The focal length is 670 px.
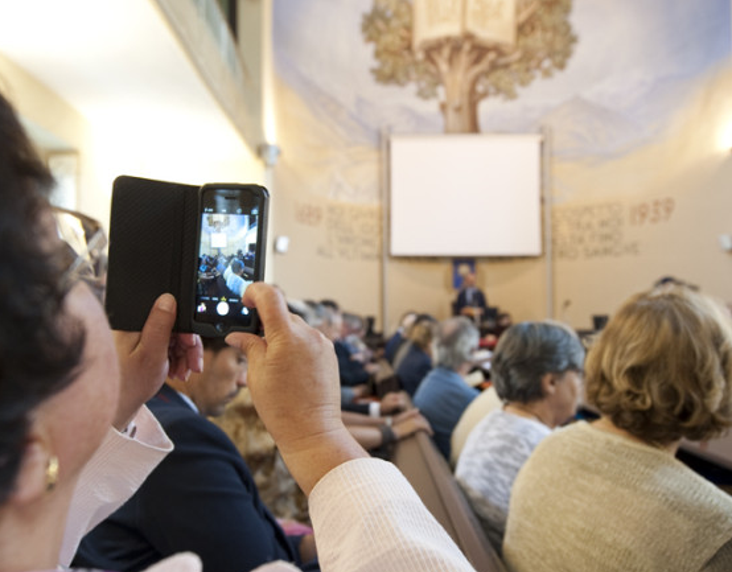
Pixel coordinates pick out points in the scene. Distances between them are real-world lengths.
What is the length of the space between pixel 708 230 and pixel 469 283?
14.4 feet

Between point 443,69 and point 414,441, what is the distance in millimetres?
12436

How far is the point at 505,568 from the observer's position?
5.59 feet

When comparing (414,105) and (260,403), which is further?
(414,105)

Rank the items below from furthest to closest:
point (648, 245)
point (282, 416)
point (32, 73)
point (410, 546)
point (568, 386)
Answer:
point (648, 245) > point (32, 73) > point (568, 386) > point (282, 416) > point (410, 546)

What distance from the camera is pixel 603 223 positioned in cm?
1324

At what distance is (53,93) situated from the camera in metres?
6.49

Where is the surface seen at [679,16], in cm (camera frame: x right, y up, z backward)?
(573, 492, -1235)

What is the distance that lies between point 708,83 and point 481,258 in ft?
17.0

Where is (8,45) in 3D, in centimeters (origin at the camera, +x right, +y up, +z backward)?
(-283, 190, -532)

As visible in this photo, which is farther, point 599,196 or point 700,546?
point 599,196

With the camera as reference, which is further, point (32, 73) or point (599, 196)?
point (599, 196)

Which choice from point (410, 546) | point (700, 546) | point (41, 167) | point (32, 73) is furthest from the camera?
point (32, 73)

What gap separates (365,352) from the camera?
28.9 feet

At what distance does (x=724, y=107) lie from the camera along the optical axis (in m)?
11.3

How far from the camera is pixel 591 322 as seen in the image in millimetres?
13507

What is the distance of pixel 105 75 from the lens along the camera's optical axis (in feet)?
20.3

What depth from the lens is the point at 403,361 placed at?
225 inches

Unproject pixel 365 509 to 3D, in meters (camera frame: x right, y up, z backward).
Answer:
(0.00, -0.24, -0.71)

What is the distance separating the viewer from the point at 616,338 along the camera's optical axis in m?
1.69

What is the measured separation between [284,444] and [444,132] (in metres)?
14.0

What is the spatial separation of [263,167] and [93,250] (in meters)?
9.63

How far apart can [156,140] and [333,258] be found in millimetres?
5044
